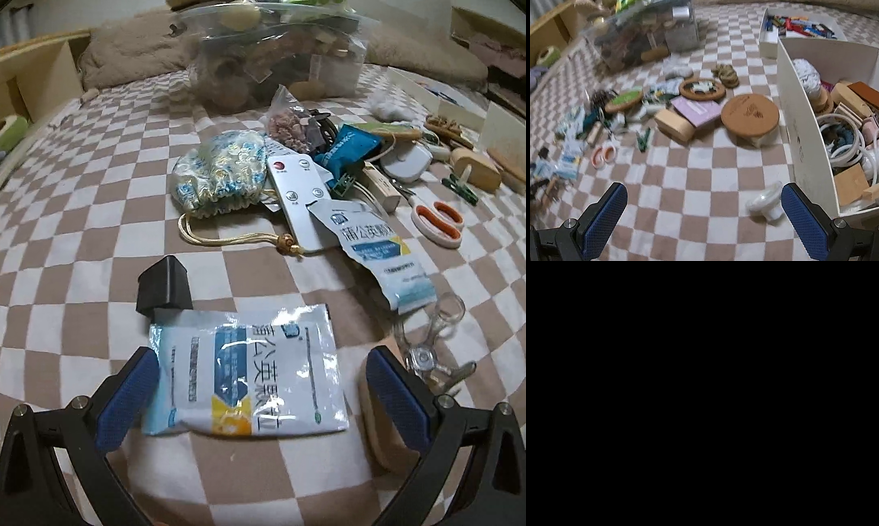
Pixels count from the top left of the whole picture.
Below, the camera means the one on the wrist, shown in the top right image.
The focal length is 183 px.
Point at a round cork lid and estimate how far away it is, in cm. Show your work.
Location: (749, 112)
Edge pixels: (721, 115), (779, 115)
Apparent size = 779 − 721 = 58 px
Real size ≈ 9.5 cm
Depth = focal length × real size ÷ apparent size = 183 × 9.5 ÷ 58 = 30.0 cm
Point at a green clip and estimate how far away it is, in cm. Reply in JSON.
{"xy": [644, 138], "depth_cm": 33.4}
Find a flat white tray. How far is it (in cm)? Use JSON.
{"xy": [771, 38], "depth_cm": 48.8}
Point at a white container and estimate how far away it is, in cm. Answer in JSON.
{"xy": [797, 118], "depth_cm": 23.3}
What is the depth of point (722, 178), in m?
0.267
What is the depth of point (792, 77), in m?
0.239
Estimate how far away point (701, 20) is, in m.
0.653
